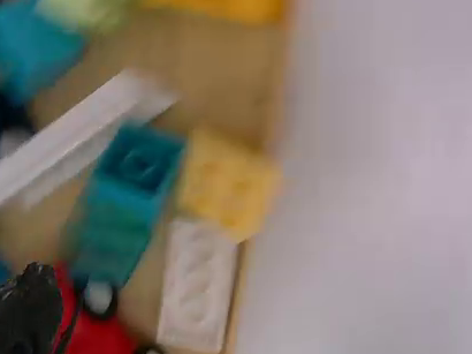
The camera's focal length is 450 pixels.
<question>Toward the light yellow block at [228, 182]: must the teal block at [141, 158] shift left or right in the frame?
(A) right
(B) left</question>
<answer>(A) right</answer>
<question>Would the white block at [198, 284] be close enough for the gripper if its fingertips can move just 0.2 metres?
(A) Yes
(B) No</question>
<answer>(A) Yes</answer>
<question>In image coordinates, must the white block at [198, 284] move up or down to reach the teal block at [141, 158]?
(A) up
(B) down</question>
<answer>(A) up</answer>
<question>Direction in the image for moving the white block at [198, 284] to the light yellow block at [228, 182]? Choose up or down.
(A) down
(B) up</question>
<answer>(B) up</answer>
